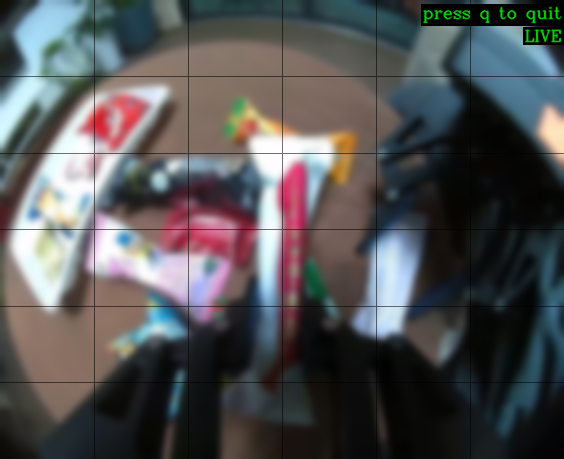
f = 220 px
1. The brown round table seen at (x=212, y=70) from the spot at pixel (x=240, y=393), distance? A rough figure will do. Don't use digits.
Thirty-seven centimetres.
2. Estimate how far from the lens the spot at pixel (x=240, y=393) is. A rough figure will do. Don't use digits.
Ten centimetres.
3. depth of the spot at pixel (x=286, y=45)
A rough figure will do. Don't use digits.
One hundred twenty-five centimetres.
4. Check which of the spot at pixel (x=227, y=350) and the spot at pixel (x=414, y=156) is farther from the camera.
The spot at pixel (x=414, y=156).
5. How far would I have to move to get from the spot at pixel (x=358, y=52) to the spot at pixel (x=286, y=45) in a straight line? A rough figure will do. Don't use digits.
Fifty-nine centimetres.
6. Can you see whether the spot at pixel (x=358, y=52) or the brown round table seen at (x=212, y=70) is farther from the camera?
The spot at pixel (x=358, y=52).
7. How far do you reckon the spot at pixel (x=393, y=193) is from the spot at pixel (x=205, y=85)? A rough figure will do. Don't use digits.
Twenty-seven centimetres.
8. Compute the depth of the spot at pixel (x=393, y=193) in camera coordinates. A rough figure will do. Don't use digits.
Thirteen centimetres.
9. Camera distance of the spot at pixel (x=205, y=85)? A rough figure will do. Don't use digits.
Twenty-four centimetres.
